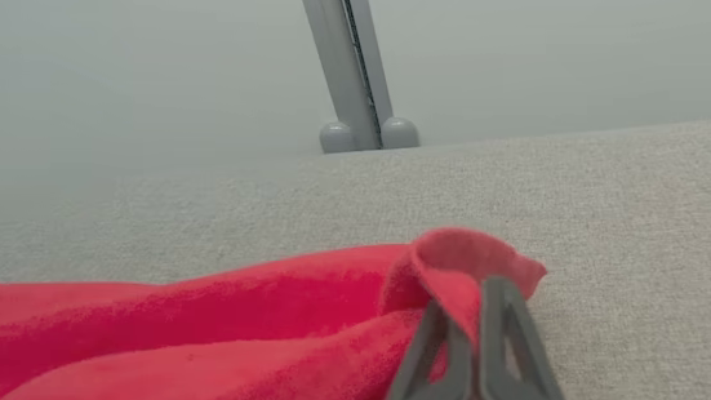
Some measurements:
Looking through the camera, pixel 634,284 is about 9.0 in away.
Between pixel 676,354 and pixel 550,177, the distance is 5.3 in.
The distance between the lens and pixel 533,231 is 10.7 in.
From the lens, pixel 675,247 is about 9.5 in away.
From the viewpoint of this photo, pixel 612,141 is 13.6 in away.
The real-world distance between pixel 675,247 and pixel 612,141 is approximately 4.6 in.
